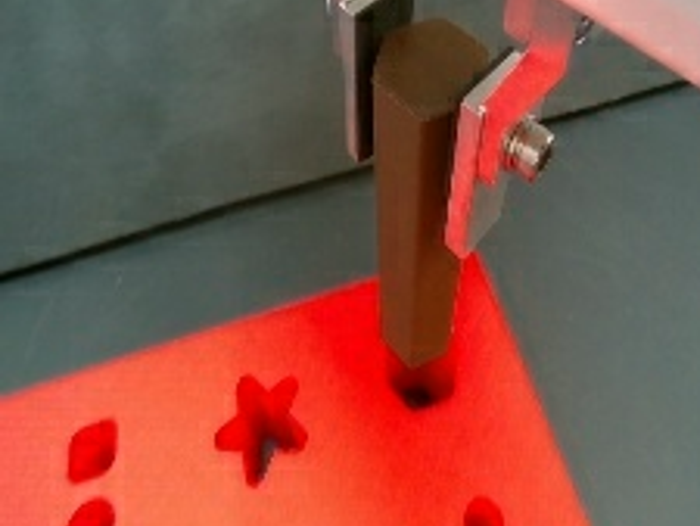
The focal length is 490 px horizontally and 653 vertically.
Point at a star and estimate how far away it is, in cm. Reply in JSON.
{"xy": [262, 424], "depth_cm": 22.5}
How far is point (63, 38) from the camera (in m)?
0.28
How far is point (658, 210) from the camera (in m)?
0.33
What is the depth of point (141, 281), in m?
0.30
